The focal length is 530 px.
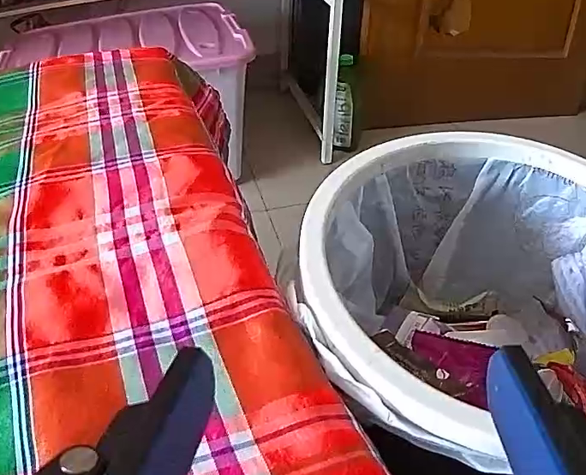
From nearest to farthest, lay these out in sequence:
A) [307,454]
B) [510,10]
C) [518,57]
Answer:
[307,454]
[510,10]
[518,57]

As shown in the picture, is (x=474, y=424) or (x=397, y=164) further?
(x=397, y=164)

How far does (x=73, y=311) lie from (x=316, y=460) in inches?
4.95

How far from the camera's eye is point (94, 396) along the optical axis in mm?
194

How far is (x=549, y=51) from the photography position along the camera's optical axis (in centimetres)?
129.5

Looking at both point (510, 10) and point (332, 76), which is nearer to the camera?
point (332, 76)

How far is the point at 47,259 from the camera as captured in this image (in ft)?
0.816

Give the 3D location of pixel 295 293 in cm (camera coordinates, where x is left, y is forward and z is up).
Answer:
(-0.1, 24.5, -2.6)

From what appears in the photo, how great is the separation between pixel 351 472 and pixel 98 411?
0.325ft

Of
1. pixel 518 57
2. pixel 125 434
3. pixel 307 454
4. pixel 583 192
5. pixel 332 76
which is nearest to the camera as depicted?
pixel 125 434

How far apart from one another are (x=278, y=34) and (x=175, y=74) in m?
1.037

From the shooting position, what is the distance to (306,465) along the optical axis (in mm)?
175

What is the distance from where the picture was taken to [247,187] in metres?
1.131

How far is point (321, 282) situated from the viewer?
239 mm

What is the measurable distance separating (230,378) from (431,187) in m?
0.215

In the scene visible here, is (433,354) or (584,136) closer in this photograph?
(433,354)

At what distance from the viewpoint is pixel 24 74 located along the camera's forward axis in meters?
0.399

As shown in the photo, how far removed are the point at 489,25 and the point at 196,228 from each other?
121.4 centimetres

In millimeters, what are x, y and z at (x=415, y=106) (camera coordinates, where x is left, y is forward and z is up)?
(-314, 1314, 340)

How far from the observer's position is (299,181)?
115.9 centimetres

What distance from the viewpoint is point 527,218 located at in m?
0.358

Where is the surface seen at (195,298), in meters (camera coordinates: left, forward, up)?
(0.044, 0.233, -0.027)

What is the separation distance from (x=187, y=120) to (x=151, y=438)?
305 millimetres
